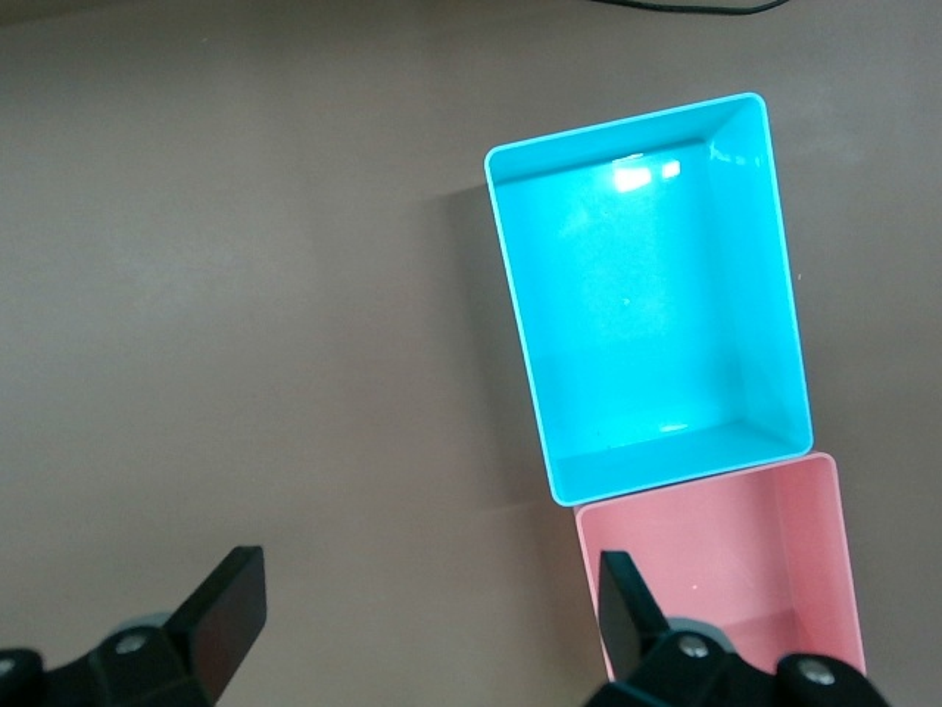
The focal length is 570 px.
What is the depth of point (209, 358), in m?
0.597
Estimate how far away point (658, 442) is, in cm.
60.2
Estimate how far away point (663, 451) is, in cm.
57.4
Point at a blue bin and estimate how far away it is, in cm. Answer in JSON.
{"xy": [639, 224], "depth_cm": 58.4}
